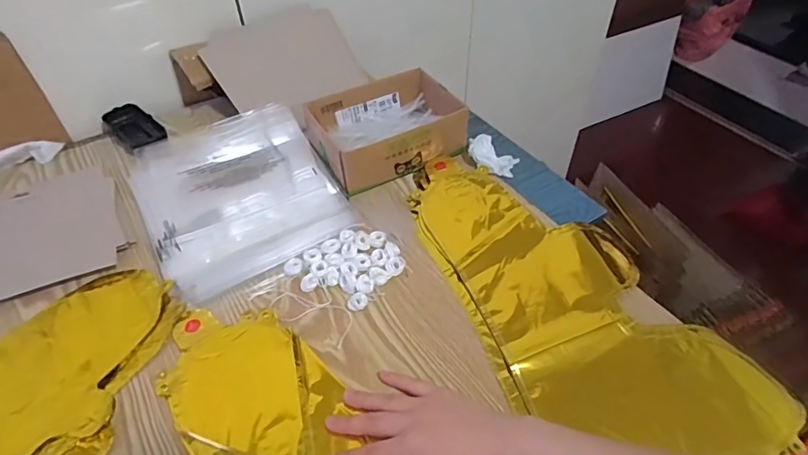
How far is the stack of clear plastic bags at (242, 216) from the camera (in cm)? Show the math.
Endpoints: (150, 237), (314, 155)
Physical span ~ 22.8 cm
Span in pixels = sqrt((314 - 150)**2 + (237 - 155)**2) = 183 px
Focal length ~ 500 px
Distance = focal length * physical span / span in pixels = 500 * 22.8 / 183 = 62.3 cm
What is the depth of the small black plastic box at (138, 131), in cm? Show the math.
Endpoints: (101, 118), (167, 136)
Physical span ~ 9.7 cm
Span in pixels = sqrt((167 - 101)**2 + (136 - 118)**2) = 68 px
Distance = focal length * physical span / span in pixels = 500 * 9.7 / 68 = 71.3 cm
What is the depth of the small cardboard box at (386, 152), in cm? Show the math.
Endpoints: (318, 154), (463, 102)
Physical span ~ 20.6 cm
Span in pixels = sqrt((463 - 318)**2 + (154 - 102)**2) = 154 px
Distance = focal length * physical span / span in pixels = 500 * 20.6 / 154 = 66.9 cm
